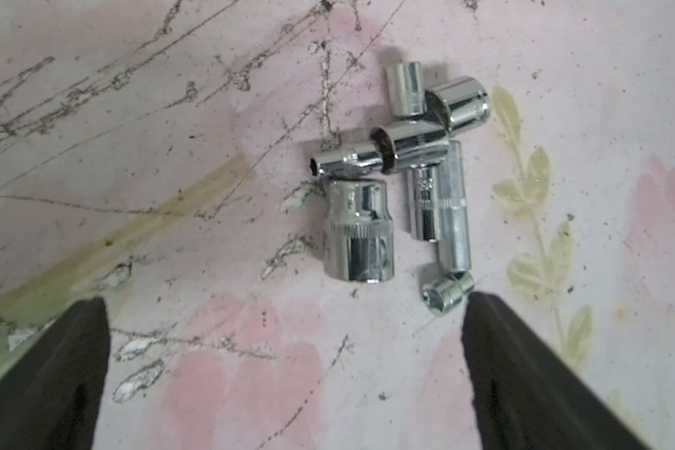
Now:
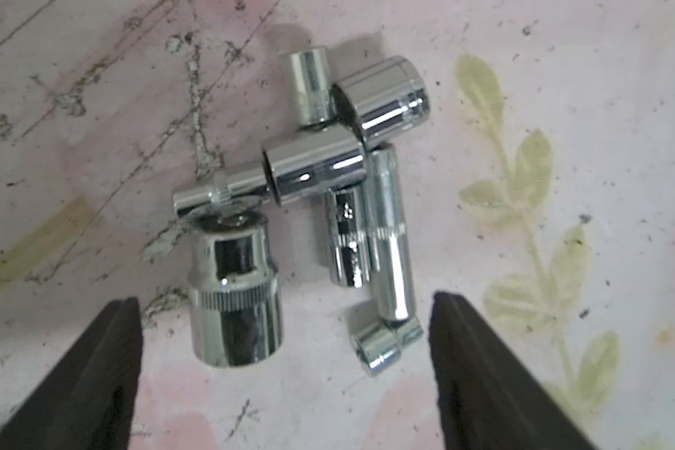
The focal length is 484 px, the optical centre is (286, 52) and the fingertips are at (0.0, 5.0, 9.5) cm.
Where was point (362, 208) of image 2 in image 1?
[438, 182]
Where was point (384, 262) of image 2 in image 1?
[450, 227]
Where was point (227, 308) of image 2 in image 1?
[354, 235]
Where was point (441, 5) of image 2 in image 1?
[483, 49]
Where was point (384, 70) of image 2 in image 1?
[458, 83]
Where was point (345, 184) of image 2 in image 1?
[429, 162]
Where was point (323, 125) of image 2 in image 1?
[415, 118]
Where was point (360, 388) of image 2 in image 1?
[425, 333]
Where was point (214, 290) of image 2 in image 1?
[345, 222]
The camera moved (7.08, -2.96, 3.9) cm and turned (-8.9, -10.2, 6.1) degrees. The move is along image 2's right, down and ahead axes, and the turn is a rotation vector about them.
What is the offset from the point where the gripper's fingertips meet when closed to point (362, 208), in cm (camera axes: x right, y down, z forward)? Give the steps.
Same point in image 1: (438, 182)
Lens distortion: small
Without the rotation = (438, 182) rotated by (8.9, 10.2, -6.1) degrees = (544, 89)
Shift in x = 544 - 362 = 182 px
Pixels from centre = 544 - 286 = 258 px
Depth = (focal length * move right - pixels from centre * move ahead) / shift = (484 * 7.08 - 258 * 3.9) / 182 = (3426.72 - 1006.2) / 182 = 2420.52 / 182 = 13.3 cm
Right of the camera ~ 2.1 cm
Down from the camera ~ 4.0 cm
Offset = (right, down, depth) - fingertips = (2.1, 4.0, 13.3) - (0.0, 5.0, 9.5) = (2.1, -1.0, 3.8) cm
Between the fingers? no
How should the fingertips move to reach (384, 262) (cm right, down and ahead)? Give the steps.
Same point in image 1: (450, 227)
Lens distortion: small
Without the rotation = (450, 227) rotated by (8.9, 10.2, -6.1) degrees = (559, 133)
Shift in x = 559 - 384 = 175 px
Pixels from centre = 559 - 286 = 273 px
Depth = (focal length * move right - pixels from centre * move ahead) / shift = (484 * 7.08 - 273 * 3.9) / 175 = (3426.72 - 1064.7) / 175 = 2362.02 / 175 = 13.5 cm
Right of the camera ~ 2.7 cm
Down from the camera ~ 5.5 cm
Offset = (right, down, depth) - fingertips = (2.7, 5.5, 13.5) - (0.0, 5.0, 9.5) = (2.7, 0.5, 4.0) cm
Between the fingers? no
